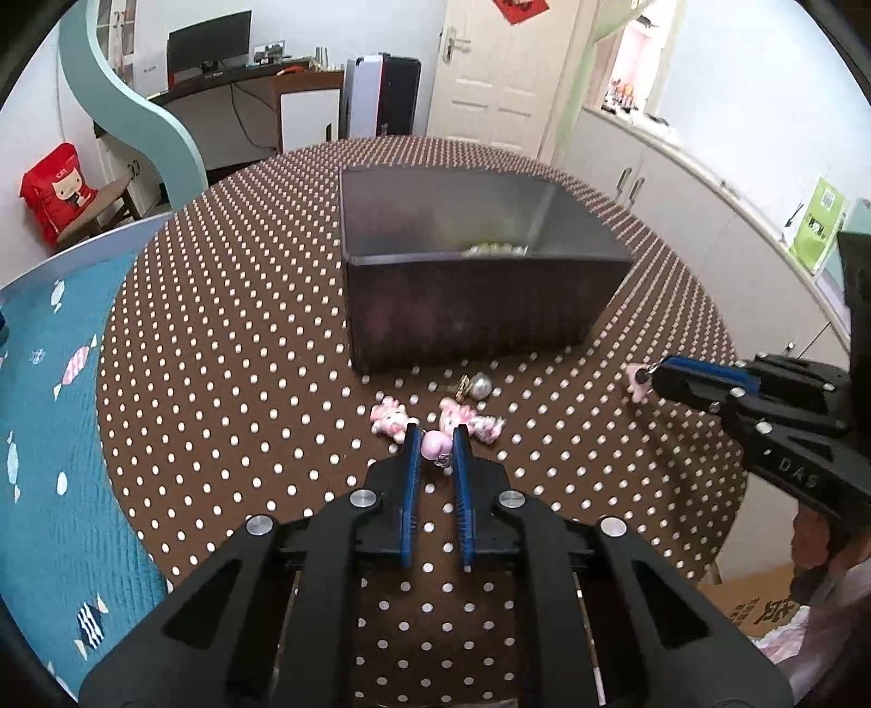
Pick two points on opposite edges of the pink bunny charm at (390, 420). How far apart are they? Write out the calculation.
Physical size ≈ 1.6 cm
Endpoints: (380, 433), (403, 405)
Size in pixels = √((403 − 380)² + (433 − 405)²) = 36 px
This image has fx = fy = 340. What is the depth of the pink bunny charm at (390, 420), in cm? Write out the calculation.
Depth = focal length × physical size ÷ size in pixels = 340 × 1.6 ÷ 36 = 15.1 cm
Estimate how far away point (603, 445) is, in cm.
15.3
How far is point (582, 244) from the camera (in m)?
0.18
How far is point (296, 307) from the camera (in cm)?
18.2
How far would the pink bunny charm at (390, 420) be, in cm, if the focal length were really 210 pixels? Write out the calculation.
Depth = focal length × physical size ÷ size in pixels = 210 × 1.6 ÷ 36 = 9.3 cm
